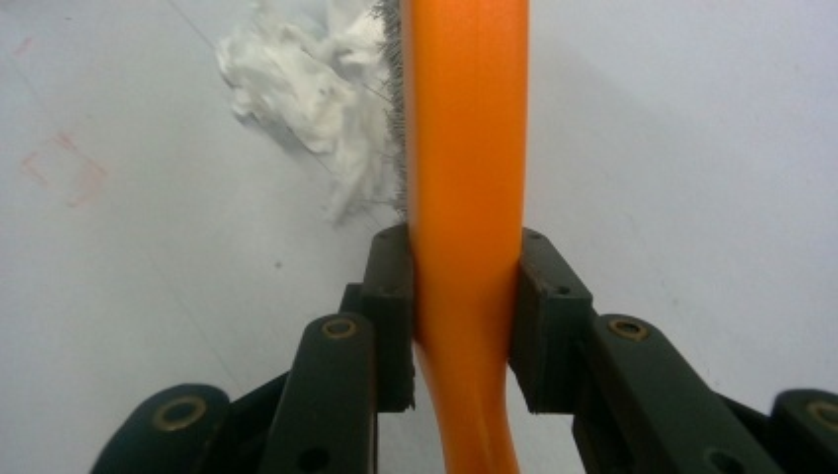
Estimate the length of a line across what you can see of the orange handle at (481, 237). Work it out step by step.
Physical size ~ 2.2 cm
Opposite edges: (412, 237), (520, 237)
Apparent size = 520 - 412 = 108 px
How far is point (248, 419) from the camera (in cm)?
6.4
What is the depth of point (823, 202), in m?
0.20
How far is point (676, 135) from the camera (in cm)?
20.8
